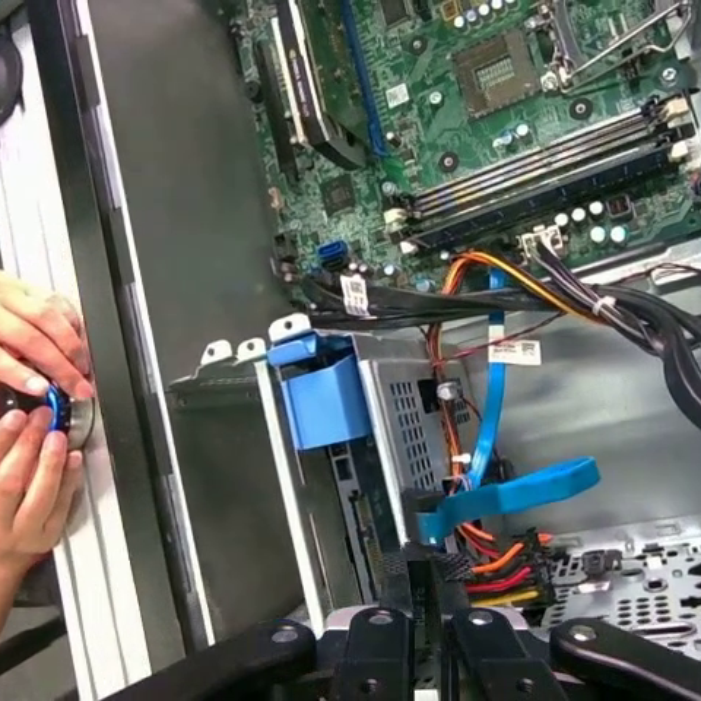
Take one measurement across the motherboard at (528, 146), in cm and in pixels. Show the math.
Real span ≈ 26.0 cm
Edges: (260, 146), (700, 146)
Apparent span = 700 - 260 = 440 px
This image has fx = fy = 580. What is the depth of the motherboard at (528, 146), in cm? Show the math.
Distance = focal length * real span / apparent span = 580 * 26.0 / 440 = 34.3 cm
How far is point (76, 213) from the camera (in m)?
0.230
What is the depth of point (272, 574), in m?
0.278
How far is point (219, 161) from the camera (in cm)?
33.1
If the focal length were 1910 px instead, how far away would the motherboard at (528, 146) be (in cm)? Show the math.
Distance = focal length * real span / apparent span = 1910 * 26.0 / 440 = 112.9 cm
